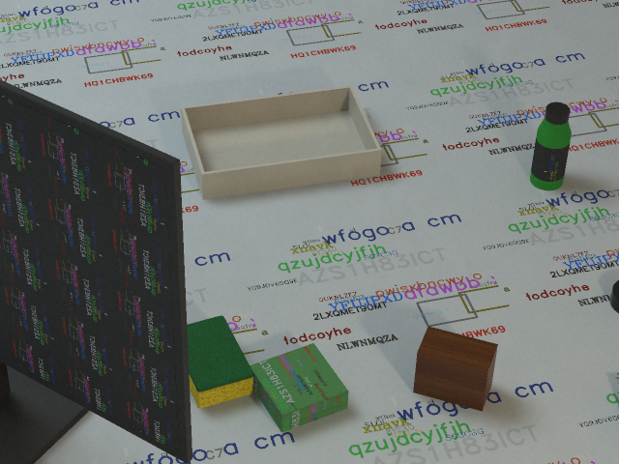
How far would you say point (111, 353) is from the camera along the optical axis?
139.0 centimetres

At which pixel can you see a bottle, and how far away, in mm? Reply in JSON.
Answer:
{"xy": [551, 148], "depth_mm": 1868}

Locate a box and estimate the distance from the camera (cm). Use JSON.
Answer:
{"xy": [299, 388], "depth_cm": 160.4}

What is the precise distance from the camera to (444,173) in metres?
1.94

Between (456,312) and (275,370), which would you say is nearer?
(275,370)

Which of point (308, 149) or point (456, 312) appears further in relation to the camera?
point (308, 149)

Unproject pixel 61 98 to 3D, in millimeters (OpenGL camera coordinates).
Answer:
(-340, 183, -2040)

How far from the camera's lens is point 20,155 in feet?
4.25

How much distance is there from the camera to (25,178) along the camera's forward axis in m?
1.31

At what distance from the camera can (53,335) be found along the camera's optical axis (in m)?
1.43

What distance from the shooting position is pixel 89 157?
1.24m

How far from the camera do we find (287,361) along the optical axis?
1.63 meters

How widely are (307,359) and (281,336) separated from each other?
0.07 meters

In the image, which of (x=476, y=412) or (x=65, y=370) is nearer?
(x=65, y=370)

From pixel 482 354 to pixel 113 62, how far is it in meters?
0.78

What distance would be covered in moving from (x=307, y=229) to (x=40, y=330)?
49.0 cm

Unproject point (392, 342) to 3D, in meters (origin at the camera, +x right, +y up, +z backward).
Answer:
(0.094, -0.126, -1.700)

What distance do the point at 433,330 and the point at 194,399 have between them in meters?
0.27

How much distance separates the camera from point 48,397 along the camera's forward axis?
5.282ft
